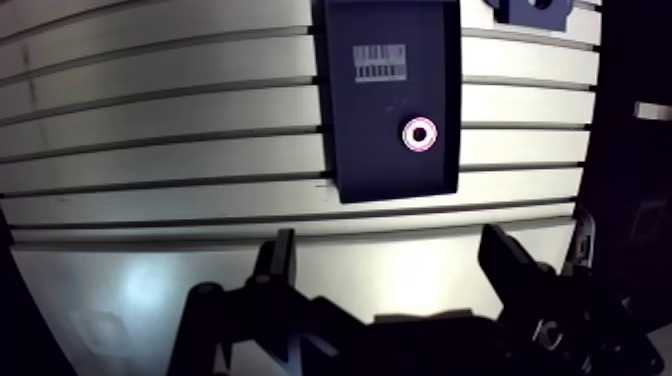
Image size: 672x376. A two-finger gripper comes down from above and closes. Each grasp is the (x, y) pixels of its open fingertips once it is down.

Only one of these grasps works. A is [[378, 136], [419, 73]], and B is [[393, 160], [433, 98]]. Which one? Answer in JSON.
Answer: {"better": "B", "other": "misses"}

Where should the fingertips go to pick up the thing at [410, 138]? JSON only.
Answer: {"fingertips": [[399, 151], [436, 112]]}

